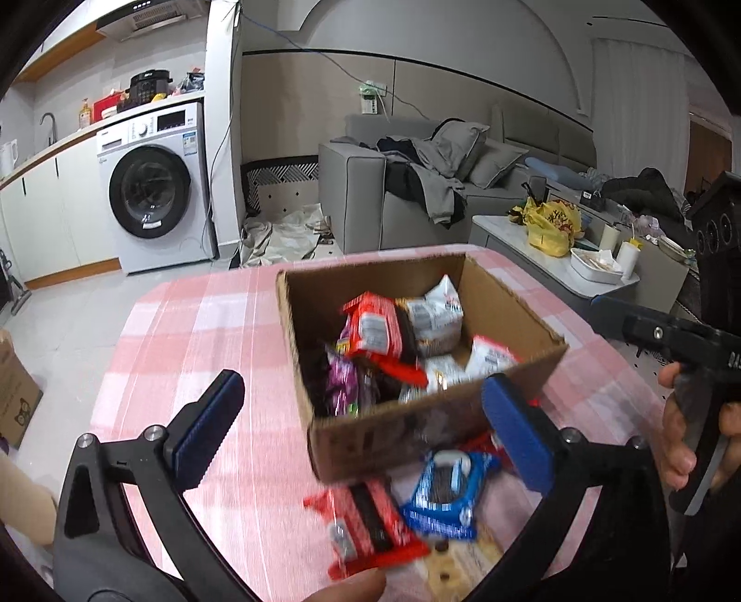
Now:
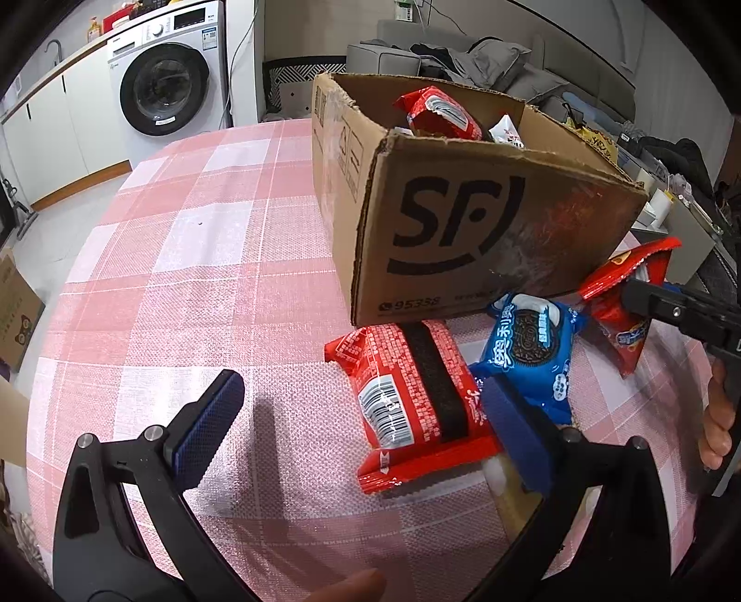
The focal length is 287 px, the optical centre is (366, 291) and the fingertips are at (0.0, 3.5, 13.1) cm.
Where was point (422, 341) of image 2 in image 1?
[363, 497]
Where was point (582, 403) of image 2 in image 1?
[488, 521]
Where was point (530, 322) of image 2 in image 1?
[445, 475]
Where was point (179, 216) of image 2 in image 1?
[181, 381]
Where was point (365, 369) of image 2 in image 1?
[329, 513]
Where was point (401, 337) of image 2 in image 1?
[349, 496]
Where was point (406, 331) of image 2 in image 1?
[353, 492]
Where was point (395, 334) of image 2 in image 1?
[345, 495]
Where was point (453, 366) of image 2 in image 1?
[384, 511]
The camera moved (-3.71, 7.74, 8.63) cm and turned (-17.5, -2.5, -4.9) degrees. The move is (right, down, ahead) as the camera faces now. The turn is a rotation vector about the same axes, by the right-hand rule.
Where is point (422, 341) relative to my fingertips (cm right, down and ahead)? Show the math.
Same point in image 1: (363, 497)
Lens distortion: too large to triangulate
Depth: about 14.7 cm
Right of the camera = (x - centre x) * depth / focal length = (422 - 366) * 14.7 / 287 = 2.9 cm
Down from the camera = (y - centre y) * depth / focal length = (341 - 291) * 14.7 / 287 = 2.6 cm
Offset = (right, down, depth) - fingertips = (2.9, 2.6, 14.7) - (0.0, 3.5, 13.1) = (2.9, -0.9, 1.6) cm
Is that point where the fingertips would close? no
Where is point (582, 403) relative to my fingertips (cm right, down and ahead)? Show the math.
Same point in image 1: (488, 521)
Lens distortion: too large to triangulate
Depth: about 14.5 cm
Right of the camera: about 15.0 cm
Down from the camera: about 7.7 cm
Offset = (right, down, depth) - fingertips = (15.0, 7.7, 14.5) - (0.0, 3.5, 13.1) = (15.0, 4.2, 1.4) cm
Is that point where the fingertips would close? no
